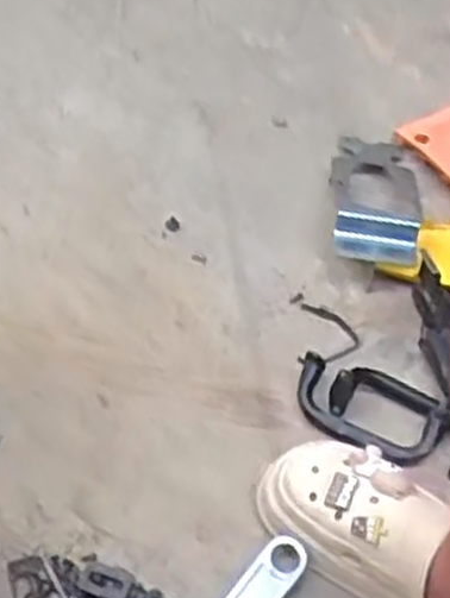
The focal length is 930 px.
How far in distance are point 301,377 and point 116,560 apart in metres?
0.25

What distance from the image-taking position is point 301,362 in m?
0.96

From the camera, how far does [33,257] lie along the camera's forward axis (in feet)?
3.31

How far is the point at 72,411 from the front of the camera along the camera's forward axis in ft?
2.95

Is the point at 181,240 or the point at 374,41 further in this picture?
the point at 374,41

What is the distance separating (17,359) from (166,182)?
28.5cm

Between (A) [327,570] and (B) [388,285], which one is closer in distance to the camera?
(A) [327,570]

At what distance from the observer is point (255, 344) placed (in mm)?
974

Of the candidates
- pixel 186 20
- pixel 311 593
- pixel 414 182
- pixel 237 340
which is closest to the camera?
pixel 311 593

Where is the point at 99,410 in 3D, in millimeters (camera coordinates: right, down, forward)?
(-122, 108, 907)

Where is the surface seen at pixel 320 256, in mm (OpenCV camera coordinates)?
(107, -49, 1056)

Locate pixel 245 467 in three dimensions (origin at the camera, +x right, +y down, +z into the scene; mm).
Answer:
(19, 157, 885)

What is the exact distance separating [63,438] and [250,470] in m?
0.18

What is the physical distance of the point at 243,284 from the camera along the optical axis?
1022 millimetres

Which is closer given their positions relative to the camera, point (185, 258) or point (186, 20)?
point (185, 258)

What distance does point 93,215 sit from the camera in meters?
1.04

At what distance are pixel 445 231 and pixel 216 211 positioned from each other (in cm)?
25.8

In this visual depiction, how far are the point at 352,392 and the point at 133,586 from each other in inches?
10.80

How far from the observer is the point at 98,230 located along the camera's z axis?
1.03 metres

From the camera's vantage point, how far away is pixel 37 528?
2.732 feet

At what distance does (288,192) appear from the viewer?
111.3 centimetres

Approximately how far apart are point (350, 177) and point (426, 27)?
0.37 meters

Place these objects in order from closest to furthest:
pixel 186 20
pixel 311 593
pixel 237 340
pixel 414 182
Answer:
pixel 311 593 → pixel 237 340 → pixel 414 182 → pixel 186 20
